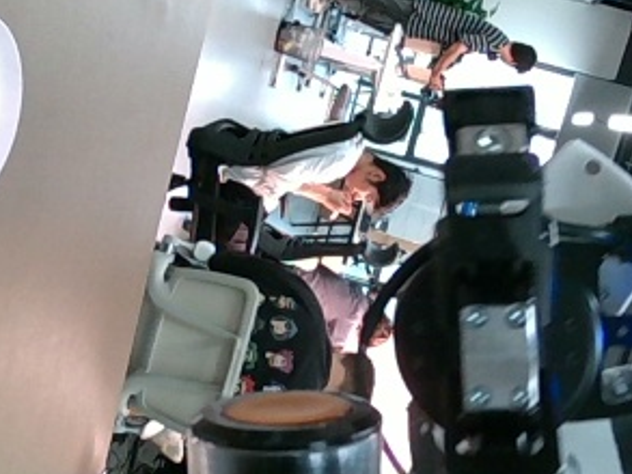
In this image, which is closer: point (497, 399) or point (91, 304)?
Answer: Point (497, 399).
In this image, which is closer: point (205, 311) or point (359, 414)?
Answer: Point (359, 414).
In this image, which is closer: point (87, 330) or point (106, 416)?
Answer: Point (87, 330).
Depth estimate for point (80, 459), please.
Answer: 1.45 metres.
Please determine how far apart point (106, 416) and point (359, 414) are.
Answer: 1.46 metres.
